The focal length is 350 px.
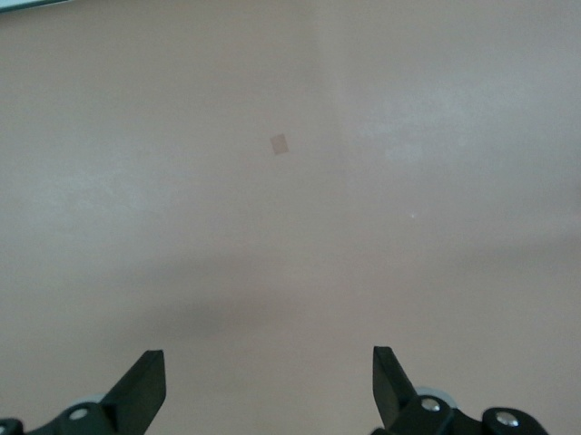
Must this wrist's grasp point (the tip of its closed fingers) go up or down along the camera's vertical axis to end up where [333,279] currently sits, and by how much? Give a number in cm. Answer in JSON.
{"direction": "down", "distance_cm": 3.4}

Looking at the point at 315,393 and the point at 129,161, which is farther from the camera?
the point at 315,393

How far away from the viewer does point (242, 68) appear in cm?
54.4

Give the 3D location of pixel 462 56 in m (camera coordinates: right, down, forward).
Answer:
(0.258, -0.252, 0.533)

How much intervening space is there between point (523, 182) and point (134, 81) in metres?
0.636

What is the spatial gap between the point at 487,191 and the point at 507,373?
12.45 inches

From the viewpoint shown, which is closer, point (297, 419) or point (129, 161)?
point (129, 161)

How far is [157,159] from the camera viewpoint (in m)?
0.566

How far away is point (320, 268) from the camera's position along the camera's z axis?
1.909ft

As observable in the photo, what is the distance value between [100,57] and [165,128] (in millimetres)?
149

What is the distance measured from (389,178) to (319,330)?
0.279 meters

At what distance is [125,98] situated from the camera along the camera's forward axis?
555 millimetres

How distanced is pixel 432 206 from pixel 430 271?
0.354 ft

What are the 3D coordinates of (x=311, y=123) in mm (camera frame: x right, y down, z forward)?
(29, -154, 552)

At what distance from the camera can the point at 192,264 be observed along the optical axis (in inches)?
23.10

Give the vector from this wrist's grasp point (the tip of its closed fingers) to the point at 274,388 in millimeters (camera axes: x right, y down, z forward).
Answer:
(-22, 230, 448)

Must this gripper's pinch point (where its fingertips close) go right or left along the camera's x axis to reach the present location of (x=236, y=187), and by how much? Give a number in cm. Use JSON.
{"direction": "left", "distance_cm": 8.1}

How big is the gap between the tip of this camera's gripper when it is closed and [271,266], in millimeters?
421

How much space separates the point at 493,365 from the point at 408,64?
1.697 feet

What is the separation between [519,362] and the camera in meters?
0.592

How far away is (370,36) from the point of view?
1.748ft

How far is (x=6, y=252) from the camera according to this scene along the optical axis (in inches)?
23.38

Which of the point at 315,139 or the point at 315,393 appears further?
the point at 315,393

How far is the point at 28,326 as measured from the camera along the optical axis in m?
0.610

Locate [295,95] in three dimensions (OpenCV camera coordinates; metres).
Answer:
(0.003, -0.196, 0.547)
